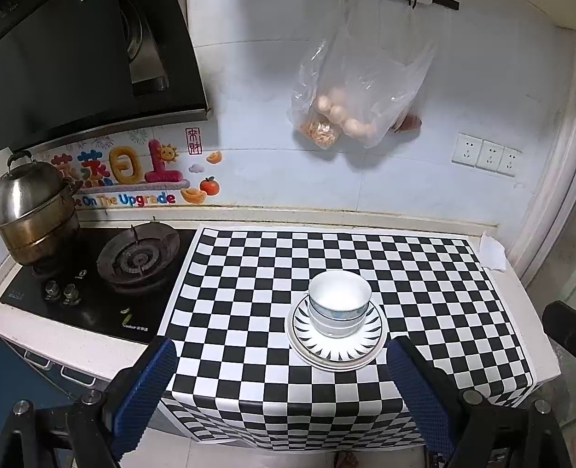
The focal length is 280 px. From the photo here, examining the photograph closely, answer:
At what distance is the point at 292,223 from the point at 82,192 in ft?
2.519

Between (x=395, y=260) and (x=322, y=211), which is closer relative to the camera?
(x=395, y=260)

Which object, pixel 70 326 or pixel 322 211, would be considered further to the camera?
pixel 322 211

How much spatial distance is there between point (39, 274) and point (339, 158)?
38.56 inches

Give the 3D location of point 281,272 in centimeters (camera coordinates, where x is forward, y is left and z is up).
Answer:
(67.3, 1.5, -9.2)

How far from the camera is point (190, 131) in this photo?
68.6 centimetres

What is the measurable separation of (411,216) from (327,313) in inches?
20.39

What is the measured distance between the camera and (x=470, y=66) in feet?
1.633

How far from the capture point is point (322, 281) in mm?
499

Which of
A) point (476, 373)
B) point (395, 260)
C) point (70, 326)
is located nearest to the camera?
point (476, 373)

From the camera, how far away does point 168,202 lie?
0.835 meters

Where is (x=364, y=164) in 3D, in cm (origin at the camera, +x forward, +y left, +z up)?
(72.2, -20.7, 18.8)

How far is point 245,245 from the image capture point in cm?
75.3

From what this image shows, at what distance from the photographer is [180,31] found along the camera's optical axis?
39.6 cm

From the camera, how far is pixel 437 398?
0.222ft

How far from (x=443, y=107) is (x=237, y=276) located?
0.678 m

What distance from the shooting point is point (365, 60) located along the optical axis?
50.5cm
